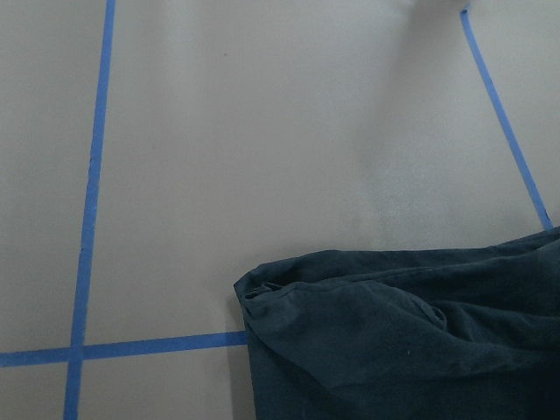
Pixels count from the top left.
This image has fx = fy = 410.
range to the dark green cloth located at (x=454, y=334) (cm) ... 31
